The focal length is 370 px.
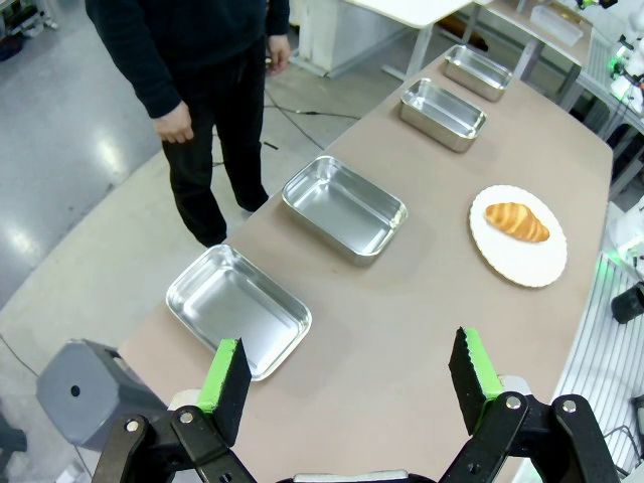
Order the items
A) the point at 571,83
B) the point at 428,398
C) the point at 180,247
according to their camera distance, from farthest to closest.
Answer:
the point at 571,83 > the point at 180,247 > the point at 428,398

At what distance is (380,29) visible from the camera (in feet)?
7.49

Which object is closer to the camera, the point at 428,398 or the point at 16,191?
the point at 428,398

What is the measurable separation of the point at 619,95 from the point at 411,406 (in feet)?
5.73

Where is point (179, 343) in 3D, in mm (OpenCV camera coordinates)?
(-209, 142, 496)

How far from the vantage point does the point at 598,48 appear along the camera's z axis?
1482mm

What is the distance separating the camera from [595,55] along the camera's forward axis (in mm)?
1411

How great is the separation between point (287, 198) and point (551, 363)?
21.00 inches

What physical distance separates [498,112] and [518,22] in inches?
33.61

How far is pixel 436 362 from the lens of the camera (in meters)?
0.52

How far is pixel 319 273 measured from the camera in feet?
1.88

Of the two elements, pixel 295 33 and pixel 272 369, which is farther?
pixel 295 33

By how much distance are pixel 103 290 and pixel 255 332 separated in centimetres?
128.6

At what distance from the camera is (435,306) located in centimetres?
56.1

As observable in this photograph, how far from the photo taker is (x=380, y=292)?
0.56 metres

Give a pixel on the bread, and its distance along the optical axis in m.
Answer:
(516, 220), 0.609 m

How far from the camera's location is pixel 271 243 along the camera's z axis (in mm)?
589

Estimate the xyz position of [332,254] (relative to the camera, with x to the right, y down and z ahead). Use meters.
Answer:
(0.017, 0.012, 0.589)
